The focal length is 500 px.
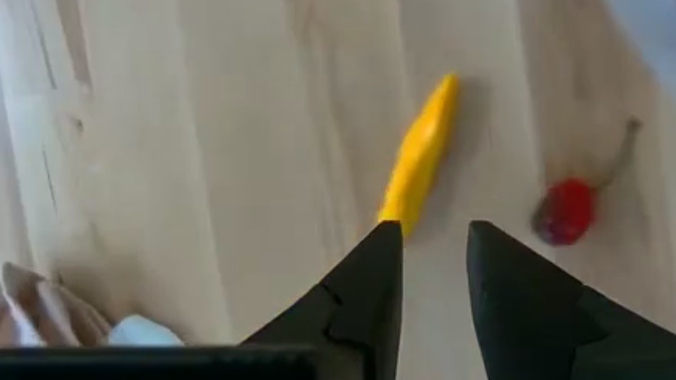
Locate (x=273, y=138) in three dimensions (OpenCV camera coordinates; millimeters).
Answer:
(-25, -21, 207)

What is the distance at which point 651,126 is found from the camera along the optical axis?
0.170 metres

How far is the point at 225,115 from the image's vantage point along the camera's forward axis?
0.690 feet

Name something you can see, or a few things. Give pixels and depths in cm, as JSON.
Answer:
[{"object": "red cherry", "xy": [568, 208], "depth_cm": 17.0}]

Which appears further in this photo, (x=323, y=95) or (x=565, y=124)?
(x=323, y=95)

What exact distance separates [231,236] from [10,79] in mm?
120

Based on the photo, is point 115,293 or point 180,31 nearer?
point 180,31

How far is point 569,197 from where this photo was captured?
0.560 ft

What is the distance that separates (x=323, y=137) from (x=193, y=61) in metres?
0.063

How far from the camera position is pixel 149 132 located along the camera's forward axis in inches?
8.66

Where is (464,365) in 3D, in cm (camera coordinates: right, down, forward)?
(5.1, 7.0, 20.1)

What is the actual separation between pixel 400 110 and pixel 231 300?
0.107 m

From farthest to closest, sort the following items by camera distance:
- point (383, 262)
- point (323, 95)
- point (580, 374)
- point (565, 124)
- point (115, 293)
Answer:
point (115, 293)
point (323, 95)
point (565, 124)
point (383, 262)
point (580, 374)

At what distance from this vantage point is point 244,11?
202 mm

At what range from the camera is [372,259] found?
0.271 feet

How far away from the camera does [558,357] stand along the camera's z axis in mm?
60

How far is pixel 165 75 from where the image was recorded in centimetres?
21.4

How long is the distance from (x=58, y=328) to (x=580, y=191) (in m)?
0.215
